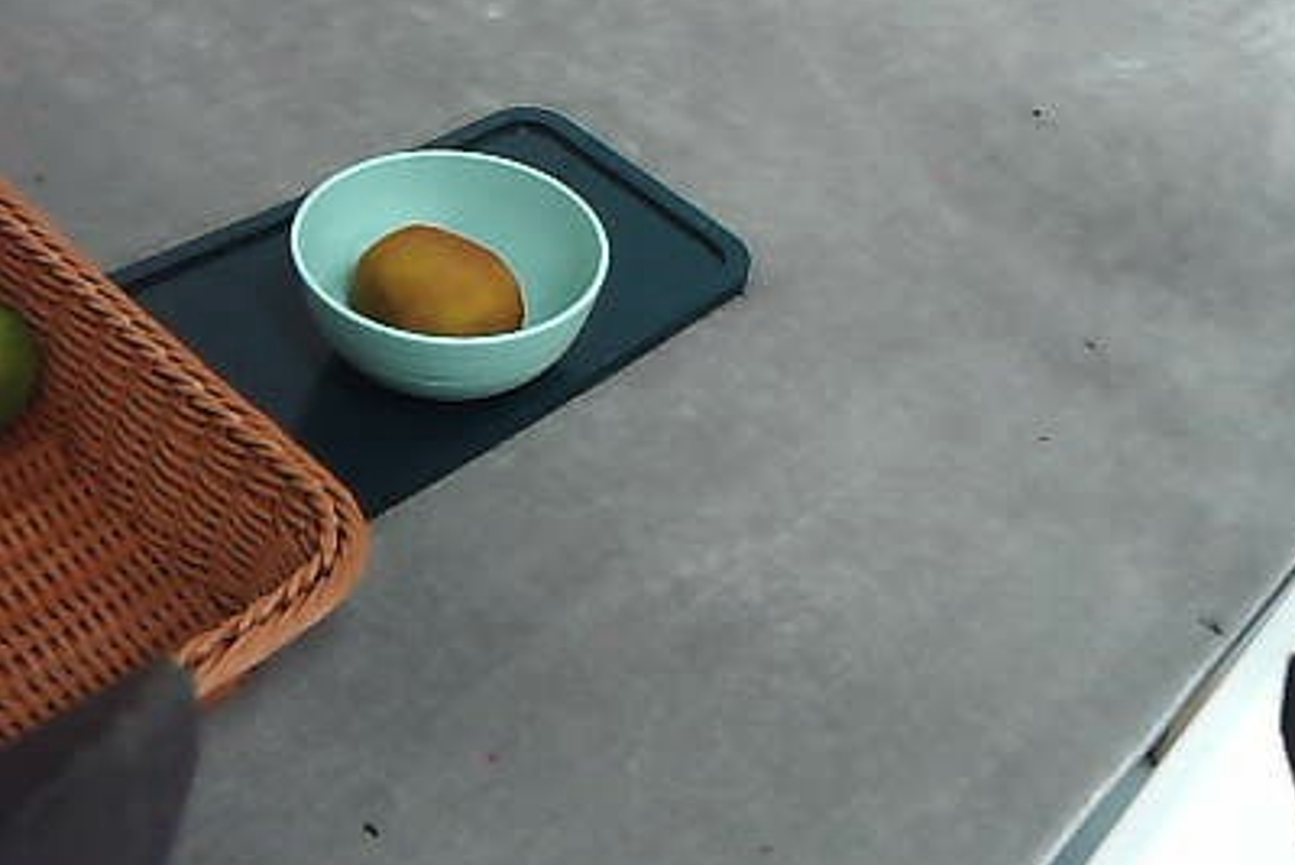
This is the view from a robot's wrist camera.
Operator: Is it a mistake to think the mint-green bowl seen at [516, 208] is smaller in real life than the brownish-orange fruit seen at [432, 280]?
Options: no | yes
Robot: yes
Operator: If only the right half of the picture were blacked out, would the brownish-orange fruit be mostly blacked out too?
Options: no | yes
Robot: no
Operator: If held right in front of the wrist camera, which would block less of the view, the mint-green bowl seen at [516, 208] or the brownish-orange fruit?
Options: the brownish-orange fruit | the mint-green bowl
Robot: the brownish-orange fruit
